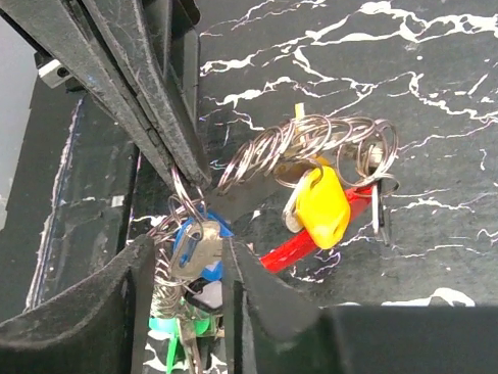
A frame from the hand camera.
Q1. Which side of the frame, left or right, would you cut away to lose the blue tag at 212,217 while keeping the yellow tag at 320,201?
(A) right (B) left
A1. B

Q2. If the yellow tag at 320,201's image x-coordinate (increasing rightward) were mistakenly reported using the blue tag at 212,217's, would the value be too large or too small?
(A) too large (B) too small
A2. B

